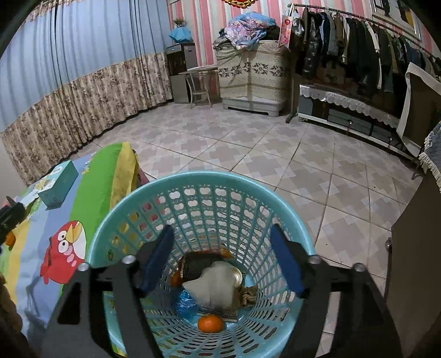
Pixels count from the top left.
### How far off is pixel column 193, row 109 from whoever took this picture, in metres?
Pixel column 193, row 109 sits about 2.179 m away.

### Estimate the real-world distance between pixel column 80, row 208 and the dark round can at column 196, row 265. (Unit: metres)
About 0.242 m.

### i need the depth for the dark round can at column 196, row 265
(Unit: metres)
Roughly 0.285 m from the viewpoint.

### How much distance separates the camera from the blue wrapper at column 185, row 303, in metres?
0.258 m, roughly.

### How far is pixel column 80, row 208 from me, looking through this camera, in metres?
Close to 0.224 m.

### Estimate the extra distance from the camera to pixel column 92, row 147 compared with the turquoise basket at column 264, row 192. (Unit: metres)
Close to 1.513 m.

